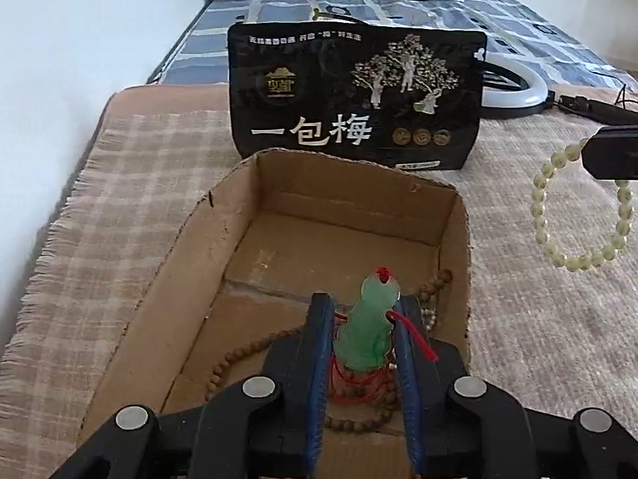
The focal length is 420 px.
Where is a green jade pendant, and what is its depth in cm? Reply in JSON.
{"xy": [361, 343], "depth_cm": 11.4}
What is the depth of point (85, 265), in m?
0.287
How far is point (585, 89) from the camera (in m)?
0.642
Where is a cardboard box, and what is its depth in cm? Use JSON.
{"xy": [293, 225], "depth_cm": 33.4}
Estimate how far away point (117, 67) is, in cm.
49.0
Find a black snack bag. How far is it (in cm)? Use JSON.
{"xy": [383, 94], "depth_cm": 37.3}
